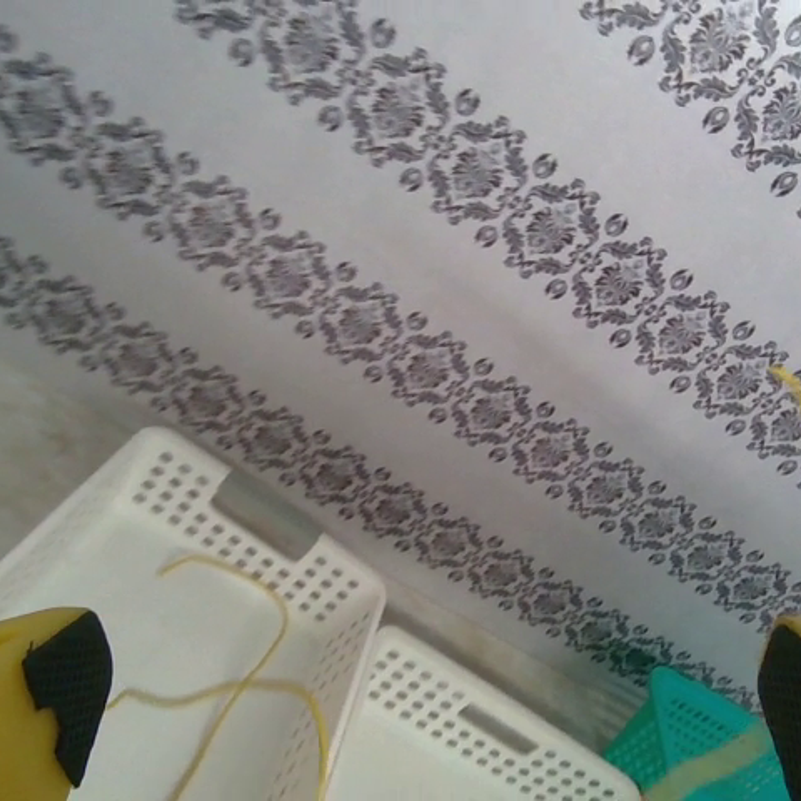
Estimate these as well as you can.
Compared with the fingertips, the outer white basket near (189, 629) sits off to the side by 0.17 m left.
Only counting the approach direction, the outer white basket near (189, 629) is forward of the fingertip plane by 0.27 m.
